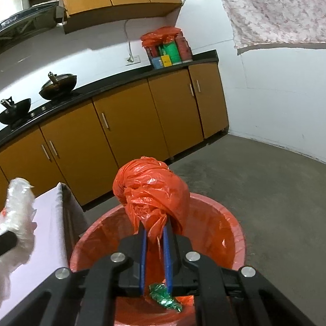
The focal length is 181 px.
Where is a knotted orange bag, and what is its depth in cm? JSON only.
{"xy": [152, 192], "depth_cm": 11.3}
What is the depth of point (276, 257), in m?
0.575
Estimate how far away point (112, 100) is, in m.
1.087
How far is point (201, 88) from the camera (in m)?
1.350
